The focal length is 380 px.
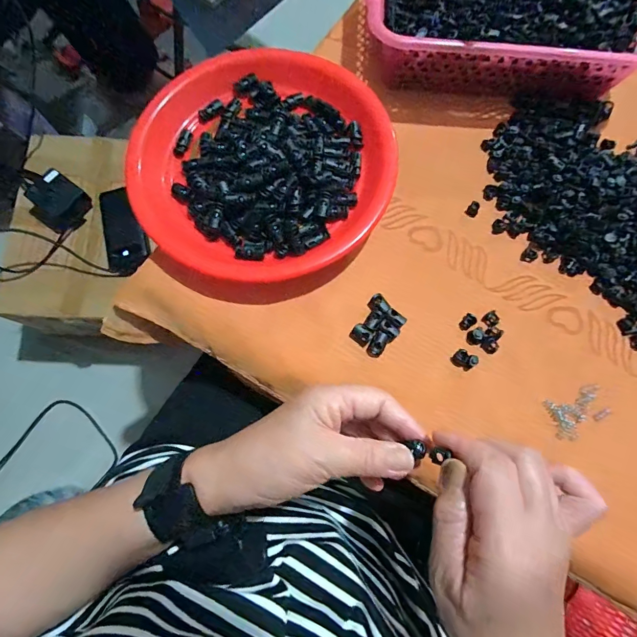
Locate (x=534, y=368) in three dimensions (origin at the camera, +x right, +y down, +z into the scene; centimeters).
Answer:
(20.6, 4.8, 36.4)

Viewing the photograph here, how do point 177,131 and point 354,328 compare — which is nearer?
point 354,328

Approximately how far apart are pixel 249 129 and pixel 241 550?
37.6 cm

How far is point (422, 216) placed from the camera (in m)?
0.400

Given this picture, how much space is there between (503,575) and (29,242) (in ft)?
2.934

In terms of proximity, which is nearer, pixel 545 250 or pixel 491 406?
pixel 491 406

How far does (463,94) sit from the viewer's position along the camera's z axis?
0.423 meters

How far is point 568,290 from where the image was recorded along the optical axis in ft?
1.271

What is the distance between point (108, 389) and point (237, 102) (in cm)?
76.0

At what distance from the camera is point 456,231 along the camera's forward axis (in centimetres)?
40.0

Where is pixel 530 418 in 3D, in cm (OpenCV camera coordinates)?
(19.5, 9.2, 35.1)

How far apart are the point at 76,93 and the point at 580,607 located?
1.387 meters

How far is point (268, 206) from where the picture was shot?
1.170 ft

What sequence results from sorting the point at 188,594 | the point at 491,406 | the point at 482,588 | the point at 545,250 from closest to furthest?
the point at 482,588 < the point at 188,594 < the point at 491,406 < the point at 545,250

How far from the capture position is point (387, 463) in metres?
0.245

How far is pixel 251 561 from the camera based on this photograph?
0.868 feet

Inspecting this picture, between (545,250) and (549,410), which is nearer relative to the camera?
(549,410)

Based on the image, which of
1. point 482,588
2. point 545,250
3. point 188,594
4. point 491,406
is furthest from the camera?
point 545,250

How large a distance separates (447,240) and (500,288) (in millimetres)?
72

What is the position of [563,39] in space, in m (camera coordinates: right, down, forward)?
(0.246, -0.281, 0.384)

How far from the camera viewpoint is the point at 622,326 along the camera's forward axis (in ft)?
1.238

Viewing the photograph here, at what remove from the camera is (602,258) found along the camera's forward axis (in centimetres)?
38.3

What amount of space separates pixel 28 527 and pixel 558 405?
1.447ft
